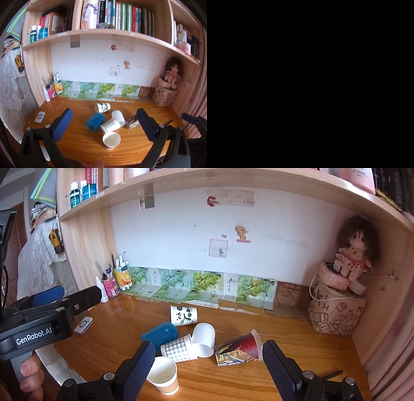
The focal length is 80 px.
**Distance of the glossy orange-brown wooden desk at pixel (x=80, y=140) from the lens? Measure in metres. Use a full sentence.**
Seen from the camera, the glossy orange-brown wooden desk at pixel (x=80, y=140) lies at a depth of 0.314 meters.

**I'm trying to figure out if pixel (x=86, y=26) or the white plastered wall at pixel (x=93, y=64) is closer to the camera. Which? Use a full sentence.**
Of pixel (x=86, y=26) and the white plastered wall at pixel (x=93, y=64), the camera is closer to pixel (x=86, y=26).

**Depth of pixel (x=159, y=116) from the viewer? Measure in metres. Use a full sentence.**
In this image, the depth of pixel (x=159, y=116) is roughly 0.452 meters.

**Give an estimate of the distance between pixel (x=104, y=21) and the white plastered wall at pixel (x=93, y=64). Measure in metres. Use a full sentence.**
The vector from pixel (x=104, y=21) to the white plastered wall at pixel (x=93, y=64) has a length of 0.335 meters.

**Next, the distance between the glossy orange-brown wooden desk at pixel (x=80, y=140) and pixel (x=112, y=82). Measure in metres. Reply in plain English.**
Straight-line distance, the glossy orange-brown wooden desk at pixel (x=80, y=140) to pixel (x=112, y=82): 0.480 meters.

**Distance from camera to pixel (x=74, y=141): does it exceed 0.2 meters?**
yes

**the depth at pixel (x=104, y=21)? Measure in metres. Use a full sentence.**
In this image, the depth of pixel (x=104, y=21) is roughly 0.293 meters.

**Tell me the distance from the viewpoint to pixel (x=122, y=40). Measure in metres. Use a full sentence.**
The camera is separated from pixel (x=122, y=40) by 0.473 meters.

